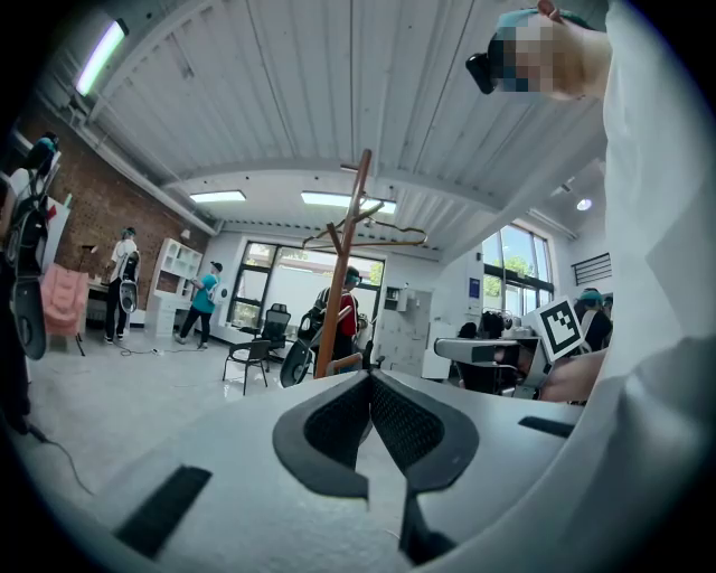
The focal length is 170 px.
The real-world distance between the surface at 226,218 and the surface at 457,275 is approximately 579 centimeters.
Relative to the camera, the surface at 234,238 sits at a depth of 362 centimeters.
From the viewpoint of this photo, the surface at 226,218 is 342 centimeters away.
